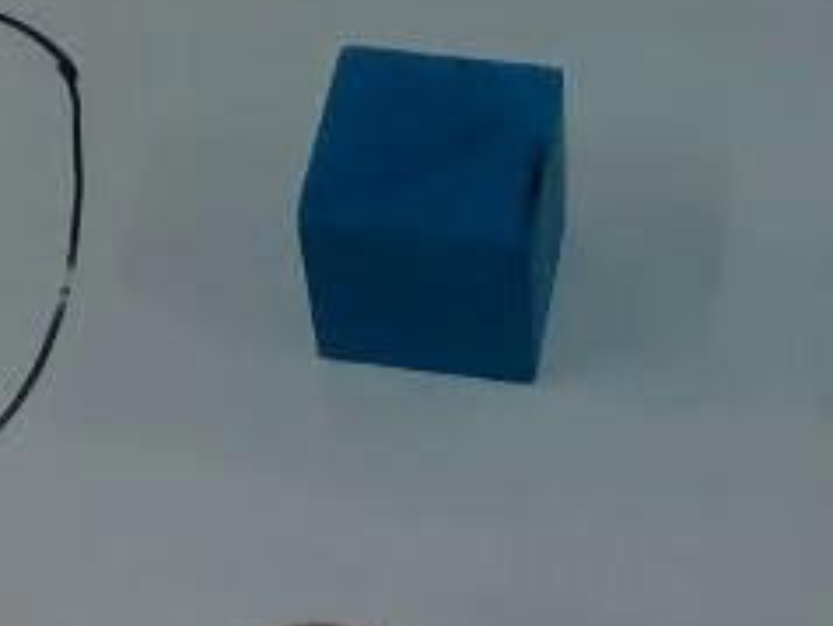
Q: Estimate the camera's range to the blue cube. Report lengths in cm. Reply in plain English.
A: I'd say 43.0 centimetres.
Q: Let's figure out how wide the blue cube is. Report lengths in cm. Reply in plain English.
A: Looks like 5.6 centimetres.
